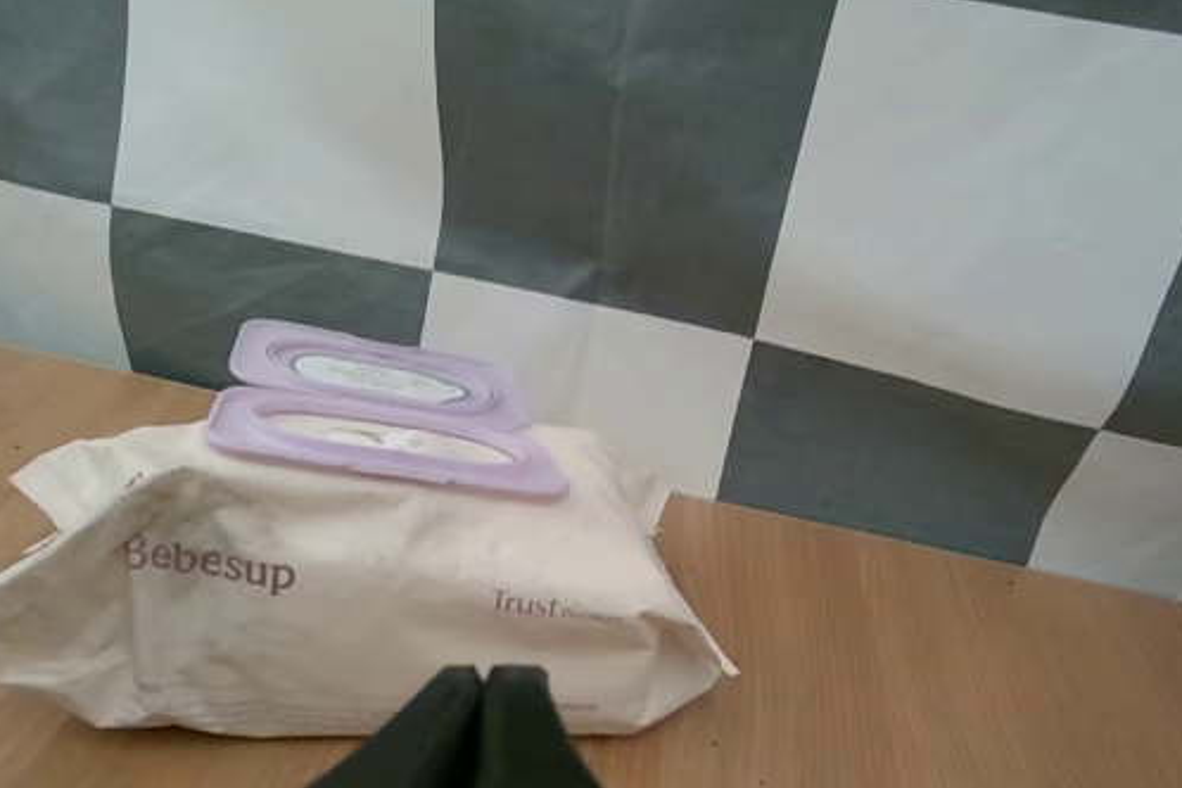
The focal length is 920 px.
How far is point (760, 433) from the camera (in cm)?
44.5
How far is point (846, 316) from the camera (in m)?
0.405
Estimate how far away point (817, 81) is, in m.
0.357
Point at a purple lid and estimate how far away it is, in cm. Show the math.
Location: (290, 357)
Edge pixels: (235, 347), (520, 398)
Apparent size = sqrt((520 - 235)^2 + (398 - 347)^2) = 290 px
Real size ≈ 10.8 cm
Distance = focal length * real size / apparent size = 920 * 10.8 / 290 = 34.3 cm
